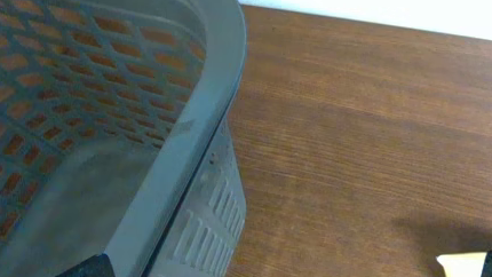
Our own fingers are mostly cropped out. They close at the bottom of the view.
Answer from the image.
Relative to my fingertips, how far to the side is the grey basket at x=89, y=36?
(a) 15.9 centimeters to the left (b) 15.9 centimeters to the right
(a) 15.9 centimeters to the left
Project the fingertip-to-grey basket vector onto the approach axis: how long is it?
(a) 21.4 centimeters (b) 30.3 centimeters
(a) 21.4 centimeters
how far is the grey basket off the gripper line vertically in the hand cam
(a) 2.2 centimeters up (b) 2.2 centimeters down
(a) 2.2 centimeters up
